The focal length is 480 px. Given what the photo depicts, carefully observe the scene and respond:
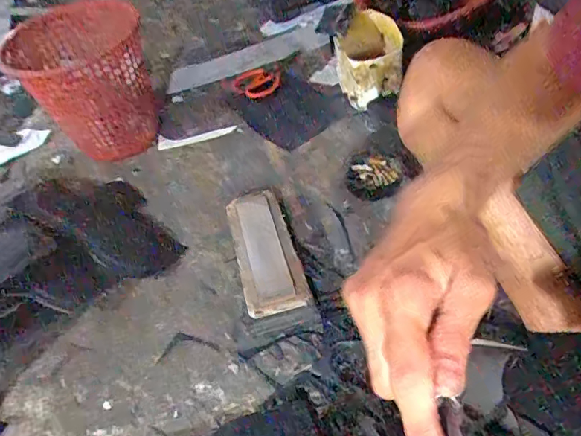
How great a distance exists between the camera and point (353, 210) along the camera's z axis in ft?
2.559

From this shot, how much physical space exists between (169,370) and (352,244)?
0.322m

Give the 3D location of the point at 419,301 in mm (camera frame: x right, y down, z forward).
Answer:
(68, 44, 251)

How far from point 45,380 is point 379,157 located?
60.9 cm

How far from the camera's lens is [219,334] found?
2.215 ft

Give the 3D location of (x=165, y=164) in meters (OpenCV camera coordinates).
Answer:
(-0.246, -0.105, 0.941)

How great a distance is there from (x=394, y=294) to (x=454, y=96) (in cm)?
36.7

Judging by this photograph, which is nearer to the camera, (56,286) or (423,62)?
(423,62)

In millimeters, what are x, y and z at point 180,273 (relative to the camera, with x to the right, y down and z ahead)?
(-176, 89, 764)

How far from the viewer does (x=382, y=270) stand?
0.276 metres

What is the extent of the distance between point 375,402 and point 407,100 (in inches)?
13.98

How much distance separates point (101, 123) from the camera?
94.0cm

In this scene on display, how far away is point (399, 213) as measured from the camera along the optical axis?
2.428 ft

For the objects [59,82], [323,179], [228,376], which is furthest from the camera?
[59,82]

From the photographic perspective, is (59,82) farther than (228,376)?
Yes

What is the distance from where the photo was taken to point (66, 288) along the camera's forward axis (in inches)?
28.09

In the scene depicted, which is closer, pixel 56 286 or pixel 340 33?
pixel 56 286

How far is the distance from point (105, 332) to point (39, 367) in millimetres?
95

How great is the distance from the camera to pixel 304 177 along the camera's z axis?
2.787ft

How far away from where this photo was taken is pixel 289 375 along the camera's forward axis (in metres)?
0.620

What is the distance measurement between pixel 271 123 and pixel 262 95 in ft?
0.199

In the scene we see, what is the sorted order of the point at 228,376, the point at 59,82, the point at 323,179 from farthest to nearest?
the point at 59,82
the point at 323,179
the point at 228,376

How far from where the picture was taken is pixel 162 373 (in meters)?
0.653
